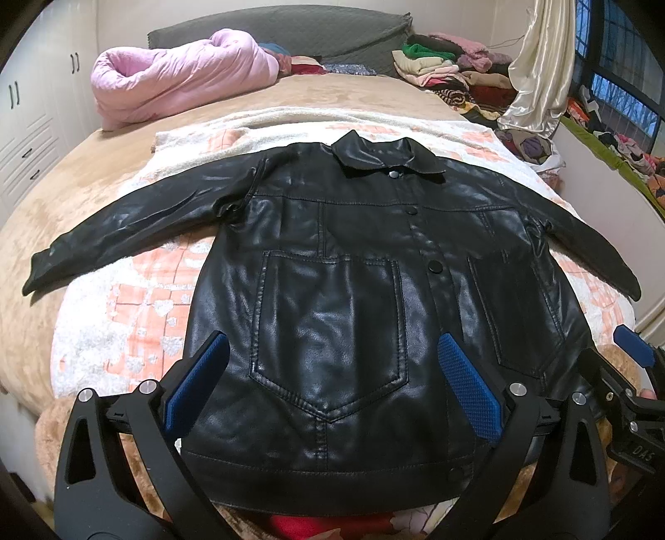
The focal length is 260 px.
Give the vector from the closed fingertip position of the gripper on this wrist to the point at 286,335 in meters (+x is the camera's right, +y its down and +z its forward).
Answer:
(-0.037, 0.021, 0.068)

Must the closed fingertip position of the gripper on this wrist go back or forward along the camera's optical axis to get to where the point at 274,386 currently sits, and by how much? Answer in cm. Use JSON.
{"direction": "forward", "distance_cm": 4.2}

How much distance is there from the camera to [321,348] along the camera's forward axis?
0.195 meters

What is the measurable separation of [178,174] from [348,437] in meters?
0.422

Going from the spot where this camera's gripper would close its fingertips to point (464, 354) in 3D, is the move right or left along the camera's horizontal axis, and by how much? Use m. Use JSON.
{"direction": "right", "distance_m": 0.054}

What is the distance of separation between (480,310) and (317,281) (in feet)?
0.542

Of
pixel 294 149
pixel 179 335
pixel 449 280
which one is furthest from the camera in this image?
pixel 294 149

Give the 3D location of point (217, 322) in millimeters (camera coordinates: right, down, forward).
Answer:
(-97, 47, 199)

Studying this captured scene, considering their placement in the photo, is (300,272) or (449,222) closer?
(300,272)

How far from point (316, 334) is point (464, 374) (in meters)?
0.135

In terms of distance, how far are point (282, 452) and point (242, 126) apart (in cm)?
61.2

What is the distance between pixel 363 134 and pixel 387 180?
226 millimetres

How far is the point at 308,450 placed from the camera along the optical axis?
0.147 m

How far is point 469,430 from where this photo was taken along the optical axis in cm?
15.6

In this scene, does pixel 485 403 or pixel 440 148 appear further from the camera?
pixel 440 148

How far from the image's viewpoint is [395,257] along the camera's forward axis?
0.258 m

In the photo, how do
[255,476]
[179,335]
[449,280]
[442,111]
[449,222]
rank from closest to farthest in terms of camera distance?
[255,476]
[179,335]
[449,280]
[449,222]
[442,111]

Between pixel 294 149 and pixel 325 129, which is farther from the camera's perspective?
pixel 325 129

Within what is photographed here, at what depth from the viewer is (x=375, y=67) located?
4.992 feet

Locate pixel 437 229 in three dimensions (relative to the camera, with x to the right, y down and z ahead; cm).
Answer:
(13.3, -4.6, 30.3)

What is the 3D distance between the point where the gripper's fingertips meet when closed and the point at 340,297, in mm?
92

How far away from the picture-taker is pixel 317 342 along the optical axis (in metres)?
0.197

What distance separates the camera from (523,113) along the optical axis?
1193 mm

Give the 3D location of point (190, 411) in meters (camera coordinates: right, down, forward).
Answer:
(-0.049, 0.050, 0.068)

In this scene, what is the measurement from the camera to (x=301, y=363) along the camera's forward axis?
0.186 m

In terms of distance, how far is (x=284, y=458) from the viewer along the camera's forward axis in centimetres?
14.0

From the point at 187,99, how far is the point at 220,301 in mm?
967
